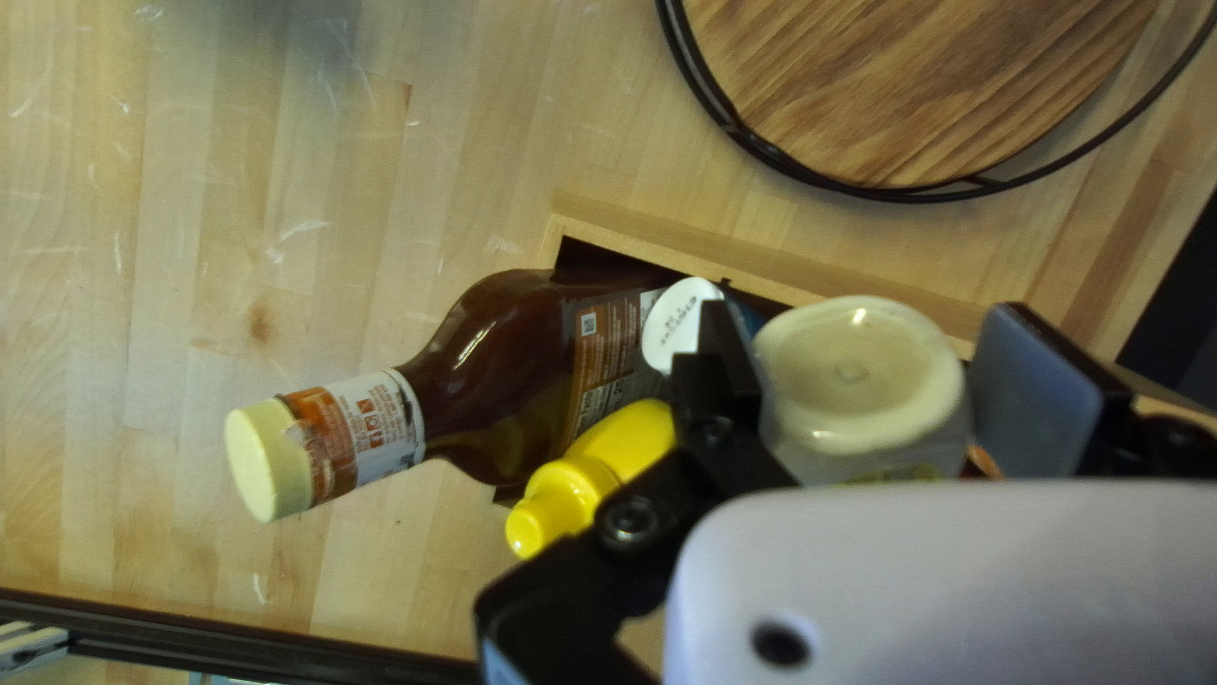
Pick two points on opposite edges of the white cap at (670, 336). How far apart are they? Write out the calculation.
Real span ≈ 4.0 cm
Edges: (654, 368), (700, 278)
Span in pixels = √((700 - 654)² + (368 - 278)²) = 101 px
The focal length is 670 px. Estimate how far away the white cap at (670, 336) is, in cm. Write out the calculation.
Distance from the camera = focal length · real span / span in pixels = 670 · 4.0 / 101 = 26.5 cm
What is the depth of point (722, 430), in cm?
12.2
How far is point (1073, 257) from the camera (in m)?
0.36
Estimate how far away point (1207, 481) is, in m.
0.10
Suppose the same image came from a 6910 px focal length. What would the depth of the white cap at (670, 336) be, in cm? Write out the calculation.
Distance from the camera = focal length · real span / span in pixels = 6910 · 4.0 / 101 = 273.7 cm
